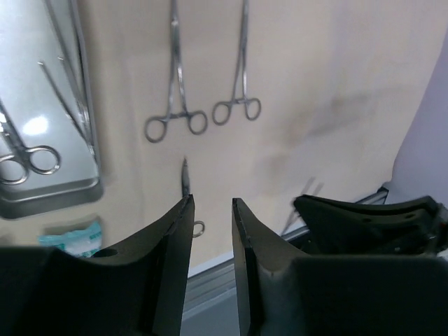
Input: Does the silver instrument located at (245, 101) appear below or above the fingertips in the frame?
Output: In the frame, the silver instrument located at (245, 101) is above the fingertips.
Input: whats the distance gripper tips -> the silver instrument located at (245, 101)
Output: It's 21.8 centimetres.
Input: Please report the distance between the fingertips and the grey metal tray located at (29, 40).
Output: I estimate 19.5 centimetres.
